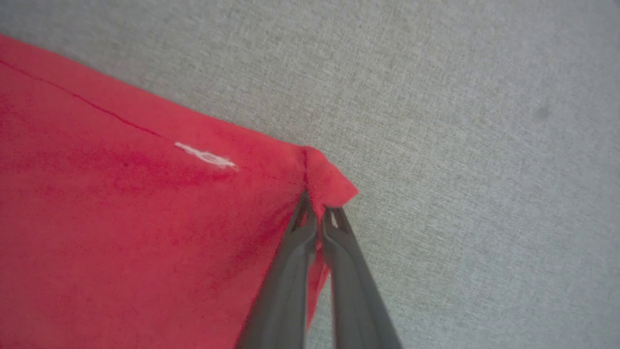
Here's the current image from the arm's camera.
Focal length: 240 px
Input: The surface at (299, 21) further away than the surface at (575, 299)? Answer yes or no.
Output: no
Input: Please report the distance between the lens and the surface at (510, 256).
Output: 13.9cm
Input: Identify the one closer to the camera: the surface at (448, 44) or the surface at (65, 253).
Output: the surface at (65, 253)
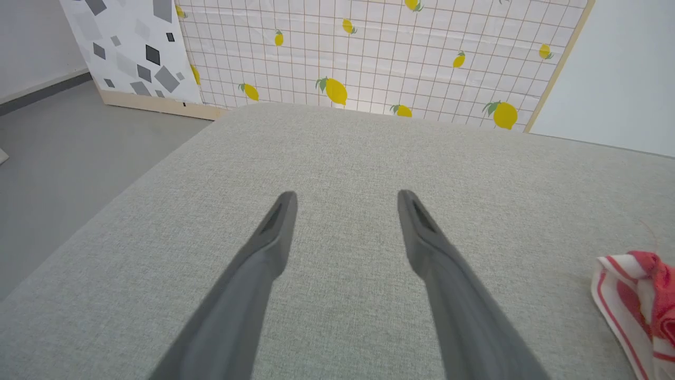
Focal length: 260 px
Input: The surface at (471, 51) further away than the surface at (57, 85)? Answer yes or no.
Output: no
Input: Please report the distance between the lens and the surface at (372, 62).
Output: 84.7cm
Input: Identify the one closer to the camera: the surface at (291, 313) or the surface at (347, 64).
Output: the surface at (291, 313)
